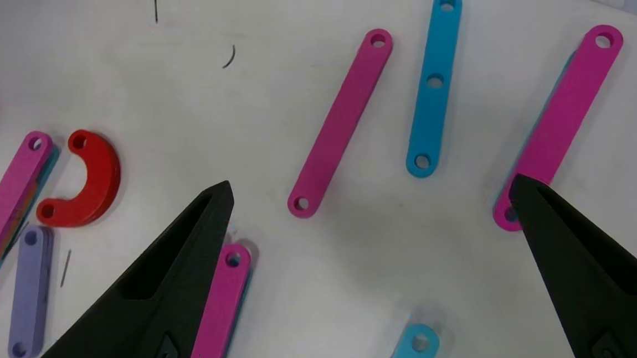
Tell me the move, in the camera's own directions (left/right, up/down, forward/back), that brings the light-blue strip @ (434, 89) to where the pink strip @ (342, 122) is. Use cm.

left: 5.5 / down: 1.9 / forward: 0.4

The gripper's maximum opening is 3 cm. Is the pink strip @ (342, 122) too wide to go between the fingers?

No.

